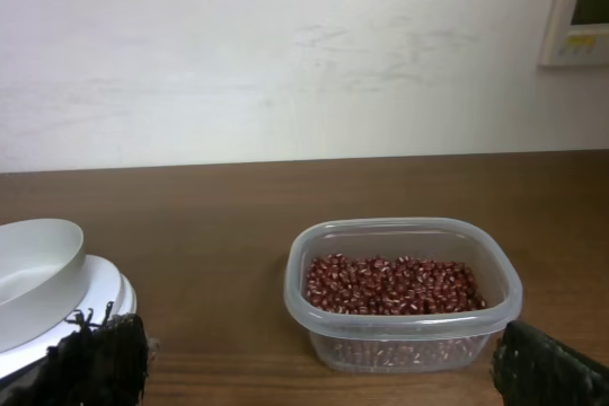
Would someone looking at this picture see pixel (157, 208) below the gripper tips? No.
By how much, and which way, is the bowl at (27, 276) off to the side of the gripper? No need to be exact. With respect to the gripper tips, the lateral displacement of the bowl at (27, 276) is 26 cm to the left.
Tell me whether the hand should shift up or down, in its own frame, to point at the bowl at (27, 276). For pointing at the bowl at (27, 276), the required vertical shift in the gripper's frame is down.
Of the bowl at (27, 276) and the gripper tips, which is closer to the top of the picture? The bowl at (27, 276) is nearer the top of the picture than the gripper tips.
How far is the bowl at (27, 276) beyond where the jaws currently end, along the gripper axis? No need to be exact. The forward offset of the bowl at (27, 276) from the gripper's fingertips along the tool axis is 19 cm.
